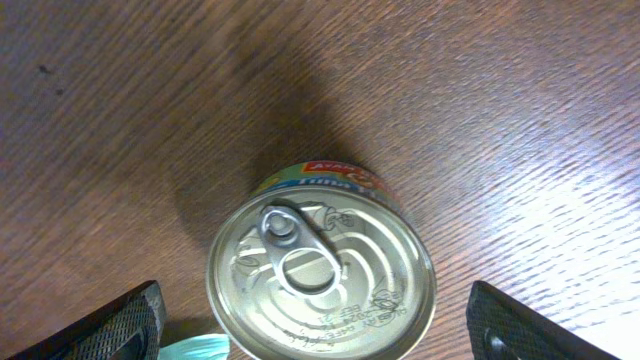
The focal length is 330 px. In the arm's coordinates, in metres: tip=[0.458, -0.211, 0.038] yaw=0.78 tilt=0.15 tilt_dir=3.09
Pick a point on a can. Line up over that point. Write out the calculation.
Can: pixel (321, 274)
Spot straight below the gripper: (319, 277)
Offset right in the image ~ 0.000 m
Offset up in the image ~ 0.001 m
Image right, in the arm's axes = (cos(yaw), sin(yaw)) = (cos(0.78), sin(0.78)) = (0.711, 0.703)
Image up, in the arm's axes = (-sin(yaw), cos(yaw)) = (-0.703, 0.711)
Move = offset right * image right + offset up * image up = 0.000 * (0.711, 0.703) + 0.001 * (-0.703, 0.711) = (-0.001, 0.001) m
Target = tip + move = (0.458, -0.211) + (-0.001, 0.001) = (0.457, -0.210) m
Distance to move = sqrt((-0.001)**2 + 0.001**2) = 0.001 m
Lined up already (within 0.02 m)? 0.001 < 0.02, so yes
